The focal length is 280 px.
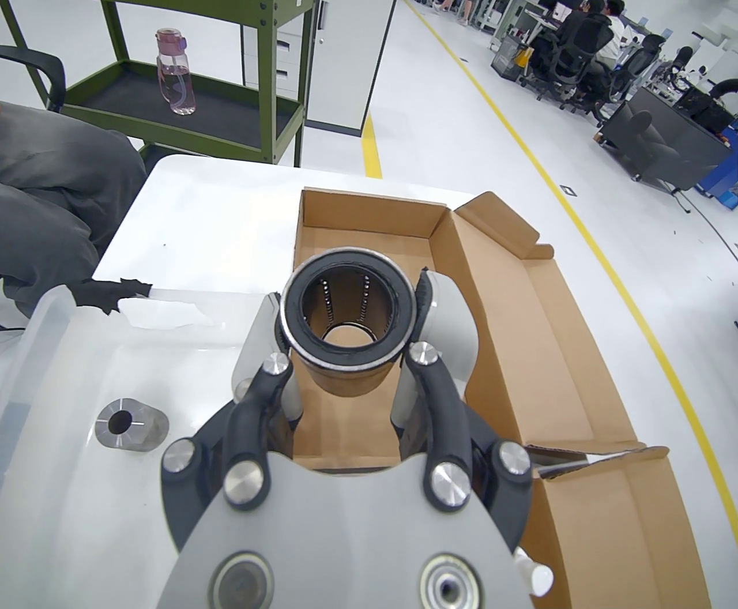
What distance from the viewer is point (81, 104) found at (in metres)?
0.744

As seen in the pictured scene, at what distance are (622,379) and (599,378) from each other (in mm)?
1147

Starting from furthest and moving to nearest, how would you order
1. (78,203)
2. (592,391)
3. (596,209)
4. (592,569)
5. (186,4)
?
(596,209), (78,203), (186,4), (592,391), (592,569)

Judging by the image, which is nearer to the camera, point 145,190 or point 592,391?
point 592,391

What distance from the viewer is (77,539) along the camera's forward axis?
0.199 m

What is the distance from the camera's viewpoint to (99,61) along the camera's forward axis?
1.712 metres

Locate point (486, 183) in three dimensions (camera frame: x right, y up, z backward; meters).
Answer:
(0.841, 0.736, -1.776)

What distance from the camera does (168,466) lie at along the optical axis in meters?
0.066

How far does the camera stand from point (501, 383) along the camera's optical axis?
27.1 centimetres

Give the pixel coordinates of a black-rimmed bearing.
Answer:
(349, 323)

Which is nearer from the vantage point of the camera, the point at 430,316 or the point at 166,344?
the point at 430,316

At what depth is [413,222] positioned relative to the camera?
0.422m

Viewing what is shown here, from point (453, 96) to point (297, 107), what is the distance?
2353 mm

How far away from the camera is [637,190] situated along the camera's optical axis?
242.9 cm

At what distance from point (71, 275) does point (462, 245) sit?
2.125 feet

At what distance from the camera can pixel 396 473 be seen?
0.060 m

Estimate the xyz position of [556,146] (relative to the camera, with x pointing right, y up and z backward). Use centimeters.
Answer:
(186.0, 140.3, -246.1)

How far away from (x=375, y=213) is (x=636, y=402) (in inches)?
58.56
